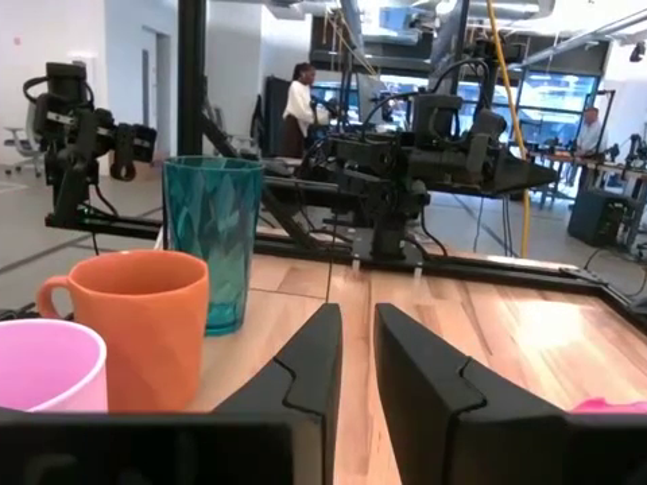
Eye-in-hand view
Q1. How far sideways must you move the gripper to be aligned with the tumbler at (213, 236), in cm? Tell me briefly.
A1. Looks like 10.5 cm left.

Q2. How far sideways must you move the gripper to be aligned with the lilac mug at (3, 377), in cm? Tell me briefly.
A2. Looks like 17.2 cm left.

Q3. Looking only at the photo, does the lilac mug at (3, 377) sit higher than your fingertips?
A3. No.

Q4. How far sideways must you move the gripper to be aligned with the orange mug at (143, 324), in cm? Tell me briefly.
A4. Looks like 11.5 cm left.

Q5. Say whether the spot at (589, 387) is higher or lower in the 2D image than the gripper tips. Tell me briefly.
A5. The spot at (589, 387) is lower in the 2D image.

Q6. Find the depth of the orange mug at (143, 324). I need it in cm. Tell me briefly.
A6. Looks like 25.6 cm.

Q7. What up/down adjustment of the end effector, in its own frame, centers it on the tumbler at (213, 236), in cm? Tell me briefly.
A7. It's 7.1 cm down in the gripper's frame.

